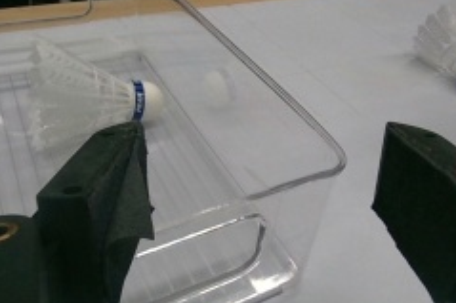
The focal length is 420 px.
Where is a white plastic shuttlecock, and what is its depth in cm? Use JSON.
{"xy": [86, 100], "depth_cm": 24.5}
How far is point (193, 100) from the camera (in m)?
0.289
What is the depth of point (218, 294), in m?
0.173
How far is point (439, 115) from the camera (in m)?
0.327
